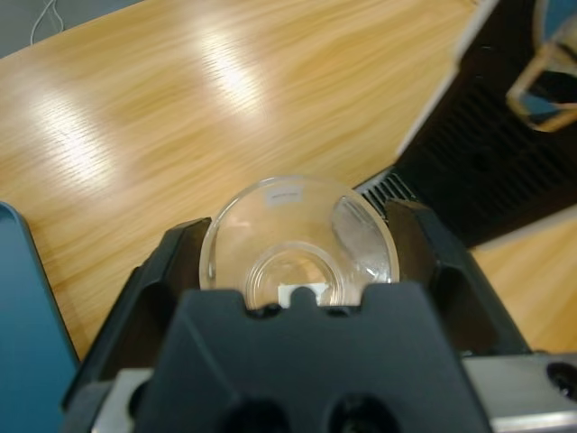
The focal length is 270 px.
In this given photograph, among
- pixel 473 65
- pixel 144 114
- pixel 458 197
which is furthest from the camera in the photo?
pixel 144 114

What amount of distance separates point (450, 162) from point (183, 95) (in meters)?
0.24

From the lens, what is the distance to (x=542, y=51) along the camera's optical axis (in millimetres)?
96

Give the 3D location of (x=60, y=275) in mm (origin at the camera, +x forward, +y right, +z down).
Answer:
(196, -173, 31)

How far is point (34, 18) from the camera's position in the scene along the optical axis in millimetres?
1344

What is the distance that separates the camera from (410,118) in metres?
0.26

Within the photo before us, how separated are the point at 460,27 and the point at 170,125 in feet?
1.12

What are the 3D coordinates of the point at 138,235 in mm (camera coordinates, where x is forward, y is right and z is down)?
(208, -122, 2)

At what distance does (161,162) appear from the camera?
0.23 meters

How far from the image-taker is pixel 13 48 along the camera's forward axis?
1.27 metres

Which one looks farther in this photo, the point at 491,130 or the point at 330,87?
the point at 330,87

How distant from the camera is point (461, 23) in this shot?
1.001 ft

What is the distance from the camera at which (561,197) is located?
12.3cm

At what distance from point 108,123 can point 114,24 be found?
0.430 feet

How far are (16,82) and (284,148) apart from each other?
27.4 cm

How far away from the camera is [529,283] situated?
21.2 cm

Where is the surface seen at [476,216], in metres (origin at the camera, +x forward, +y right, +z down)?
(0.172, 0.117, -0.012)

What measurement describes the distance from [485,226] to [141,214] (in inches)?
9.79

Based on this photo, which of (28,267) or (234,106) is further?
(234,106)

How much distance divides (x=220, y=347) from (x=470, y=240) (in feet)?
0.65

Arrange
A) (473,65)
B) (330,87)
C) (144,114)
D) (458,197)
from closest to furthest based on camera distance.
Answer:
(473,65) < (458,197) < (144,114) < (330,87)

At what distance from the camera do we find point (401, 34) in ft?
0.96

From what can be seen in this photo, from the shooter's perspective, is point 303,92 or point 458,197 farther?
point 303,92
